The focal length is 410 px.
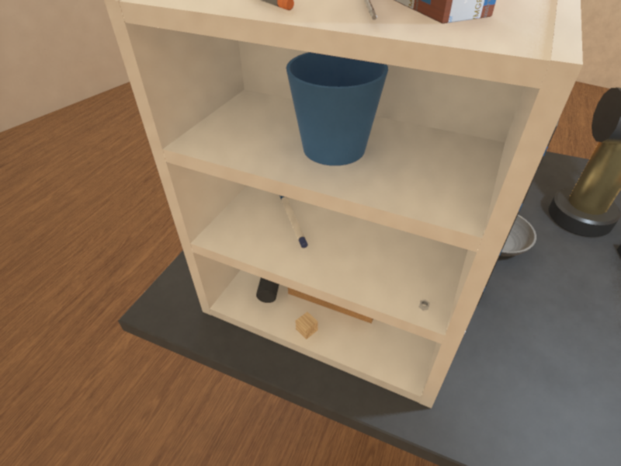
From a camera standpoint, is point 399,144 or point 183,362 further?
point 183,362

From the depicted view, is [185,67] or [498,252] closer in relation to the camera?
[498,252]

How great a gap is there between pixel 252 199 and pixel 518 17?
14.46 inches

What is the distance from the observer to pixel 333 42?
0.857 feet

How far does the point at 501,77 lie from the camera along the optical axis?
0.761 feet

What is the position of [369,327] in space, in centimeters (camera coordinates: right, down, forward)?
(8.1, 12.8, 55.5)

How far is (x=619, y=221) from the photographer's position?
2.402ft

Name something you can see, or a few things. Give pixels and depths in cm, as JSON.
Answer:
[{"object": "cup", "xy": [334, 109], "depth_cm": 33.0}, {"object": "cube", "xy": [307, 325], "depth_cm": 53.4}, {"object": "charger", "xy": [267, 290], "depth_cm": 56.8}]

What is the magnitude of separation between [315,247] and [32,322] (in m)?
1.519

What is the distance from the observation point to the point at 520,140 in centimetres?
24.9

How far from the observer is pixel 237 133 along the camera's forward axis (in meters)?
0.424

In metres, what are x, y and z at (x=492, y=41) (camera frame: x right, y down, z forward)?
(0.107, -0.112, 0.239)

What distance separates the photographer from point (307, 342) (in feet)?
1.766

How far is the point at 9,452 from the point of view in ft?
3.937

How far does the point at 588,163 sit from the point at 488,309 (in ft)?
1.012

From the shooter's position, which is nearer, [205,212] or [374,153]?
[374,153]

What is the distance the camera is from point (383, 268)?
0.459 m

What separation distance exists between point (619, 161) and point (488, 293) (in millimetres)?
285
